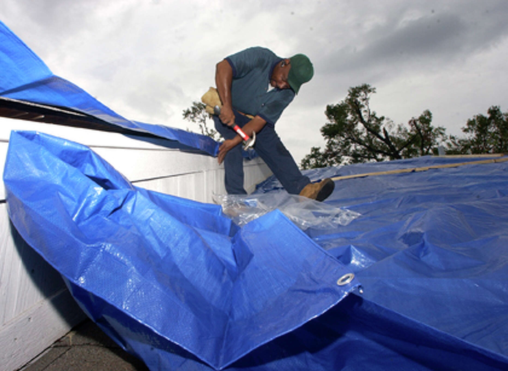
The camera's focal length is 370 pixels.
Operator: Depth of the man @ <262, 117> from the viewer?
Robot: 2.46 metres
Operator: Let's figure out how wide the green baseball cap @ <300, 71> is.
Robot: 0.15 metres
Operator: Which sits closer to the camera, the green baseball cap @ <300, 71> or the clear plastic bag @ <287, 206>, in this frame?
Robot: the clear plastic bag
Operator: Along whichever side is longest, how long is the clear plastic bag @ <287, 206>?
Robot: 0.78 metres
Operator: Edge to edge, how wide is the brown work boot @ <318, 189>?
Robot: 0.13 metres
Operator: From end to end, how long is the hammer @ <240, 132>?
Robot: 0.36 metres
Operator: Please give distance of the clear plastic bag @ <287, 206> from the man @ <262, 117>.
Robot: 0.75 metres
